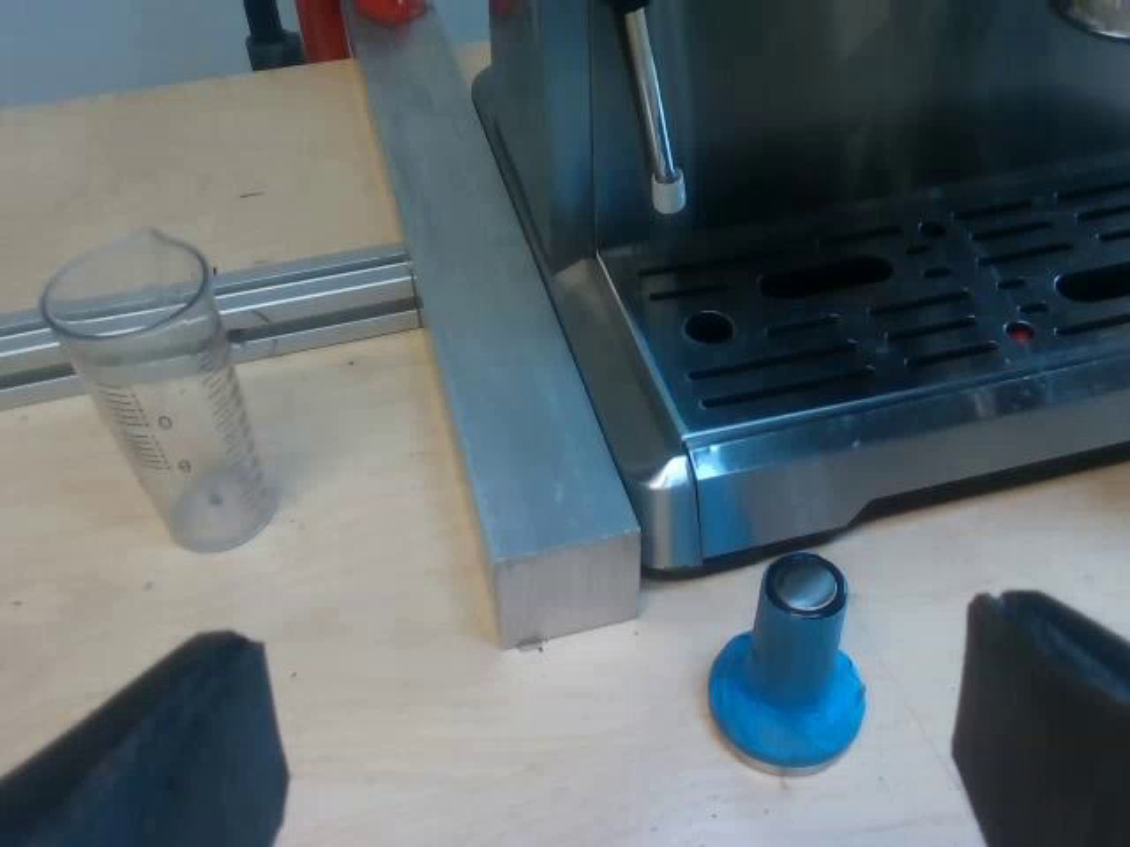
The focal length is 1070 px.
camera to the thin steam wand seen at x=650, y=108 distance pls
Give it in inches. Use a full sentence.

Looking through the camera, the thin steam wand seen at x=650, y=108 is about 15.5 inches away.

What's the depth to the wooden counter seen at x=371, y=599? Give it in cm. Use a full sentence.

From where the picture was taken, the wooden counter seen at x=371, y=599 is about 39.2 centimetres away.

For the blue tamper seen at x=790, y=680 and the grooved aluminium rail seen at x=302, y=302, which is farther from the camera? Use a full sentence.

Looking at the blue tamper seen at x=790, y=680 and the grooved aluminium rail seen at x=302, y=302, the one further back is the grooved aluminium rail.

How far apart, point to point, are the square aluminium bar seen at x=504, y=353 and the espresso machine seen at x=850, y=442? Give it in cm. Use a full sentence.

The estimated distance from the espresso machine seen at x=850, y=442 to the square aluminium bar seen at x=504, y=353 is 13.1 centimetres.

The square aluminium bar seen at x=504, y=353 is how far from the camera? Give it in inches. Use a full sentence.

The distance between the lens and the square aluminium bar seen at x=504, y=353 is 15.9 inches.

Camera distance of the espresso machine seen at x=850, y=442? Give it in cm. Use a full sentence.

Looking through the camera, the espresso machine seen at x=850, y=442 is about 37.3 centimetres away.

